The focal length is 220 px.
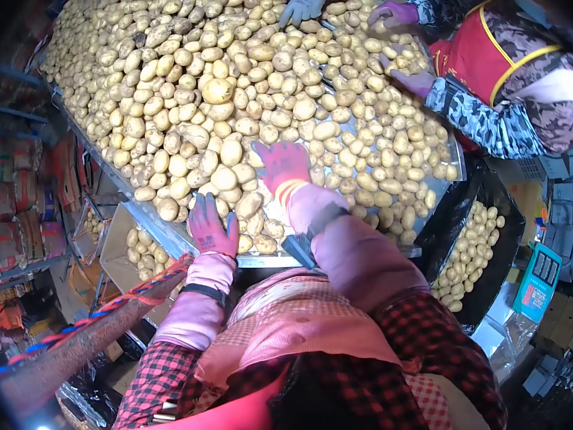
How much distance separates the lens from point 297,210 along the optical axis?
14.40 inches

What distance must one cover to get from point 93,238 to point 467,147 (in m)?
1.432

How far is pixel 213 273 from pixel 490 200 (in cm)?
88.5

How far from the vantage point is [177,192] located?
18.39 inches

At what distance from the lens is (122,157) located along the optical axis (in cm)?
43.5

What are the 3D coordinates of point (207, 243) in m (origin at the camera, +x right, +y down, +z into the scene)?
(-0.170, 0.061, 0.453)

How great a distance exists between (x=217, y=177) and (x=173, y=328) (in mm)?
302

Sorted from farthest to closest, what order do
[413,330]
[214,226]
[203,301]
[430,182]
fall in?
[430,182], [214,226], [203,301], [413,330]

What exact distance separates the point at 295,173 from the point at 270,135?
130 millimetres

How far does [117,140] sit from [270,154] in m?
0.394

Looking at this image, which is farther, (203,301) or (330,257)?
(203,301)

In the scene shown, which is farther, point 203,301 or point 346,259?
point 203,301

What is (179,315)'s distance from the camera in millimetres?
304

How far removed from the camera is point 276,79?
44.5cm

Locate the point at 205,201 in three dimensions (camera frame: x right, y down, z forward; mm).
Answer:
(-176, -30, 456)

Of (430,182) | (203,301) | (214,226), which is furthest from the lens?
(430,182)

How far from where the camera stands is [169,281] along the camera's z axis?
1.111 feet

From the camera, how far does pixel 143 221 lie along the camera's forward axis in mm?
497

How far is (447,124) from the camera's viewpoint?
0.483m

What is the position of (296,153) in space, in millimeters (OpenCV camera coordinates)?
(18, -120, 418)

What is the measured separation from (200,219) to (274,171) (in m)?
0.195

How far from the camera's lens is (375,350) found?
0.159 meters
